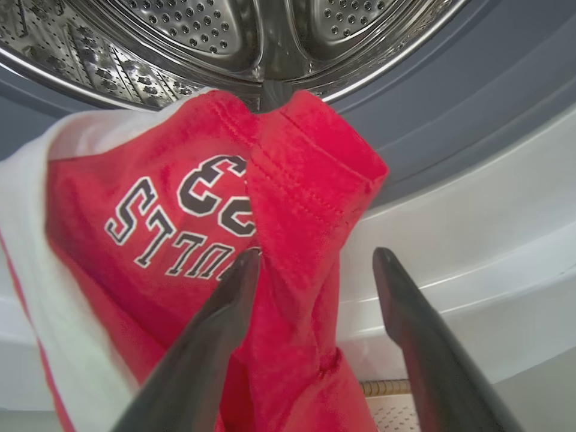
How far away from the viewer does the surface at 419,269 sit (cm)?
Depth: 13.8 cm.
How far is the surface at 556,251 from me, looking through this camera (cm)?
That's 11.1 cm.
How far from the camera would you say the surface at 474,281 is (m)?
Somewhere near 0.132 m.
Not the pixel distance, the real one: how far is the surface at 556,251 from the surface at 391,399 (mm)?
I get 203 mm.
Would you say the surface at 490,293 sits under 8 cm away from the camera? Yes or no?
no
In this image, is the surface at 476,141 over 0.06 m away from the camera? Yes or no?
yes
